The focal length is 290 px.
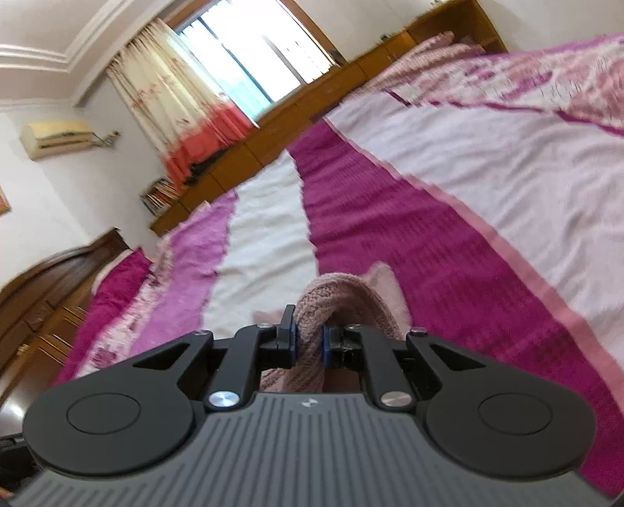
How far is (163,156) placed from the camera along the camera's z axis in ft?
8.04

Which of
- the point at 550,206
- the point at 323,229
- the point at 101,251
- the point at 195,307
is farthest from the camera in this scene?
the point at 101,251

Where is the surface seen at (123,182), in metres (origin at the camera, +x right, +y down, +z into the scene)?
(-1.876, -0.604, 2.443)

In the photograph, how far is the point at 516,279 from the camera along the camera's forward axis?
175 millimetres

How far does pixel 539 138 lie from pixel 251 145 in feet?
7.48

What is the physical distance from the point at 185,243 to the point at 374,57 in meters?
2.06

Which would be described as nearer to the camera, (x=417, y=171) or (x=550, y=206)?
(x=550, y=206)

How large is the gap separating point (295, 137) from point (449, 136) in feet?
6.58

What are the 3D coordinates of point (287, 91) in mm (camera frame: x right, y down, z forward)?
(-234, -1515, 2627)

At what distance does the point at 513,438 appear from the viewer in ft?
0.12

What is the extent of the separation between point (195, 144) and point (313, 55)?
1457mm

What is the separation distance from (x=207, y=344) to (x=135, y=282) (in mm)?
1436

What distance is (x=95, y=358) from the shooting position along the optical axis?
769 mm

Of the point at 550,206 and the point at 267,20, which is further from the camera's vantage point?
the point at 267,20

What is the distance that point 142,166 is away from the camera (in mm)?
2597

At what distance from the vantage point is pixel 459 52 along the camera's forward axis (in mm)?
733

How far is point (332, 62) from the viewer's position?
2460 millimetres

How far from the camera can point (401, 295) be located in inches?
9.51

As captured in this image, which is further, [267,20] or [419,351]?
[267,20]

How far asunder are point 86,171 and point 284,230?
2.44 metres

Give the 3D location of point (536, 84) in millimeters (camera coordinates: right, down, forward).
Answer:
(366, -258, 311)

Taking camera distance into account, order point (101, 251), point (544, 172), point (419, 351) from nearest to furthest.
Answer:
1. point (419, 351)
2. point (544, 172)
3. point (101, 251)

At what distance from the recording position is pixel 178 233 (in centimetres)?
126.5
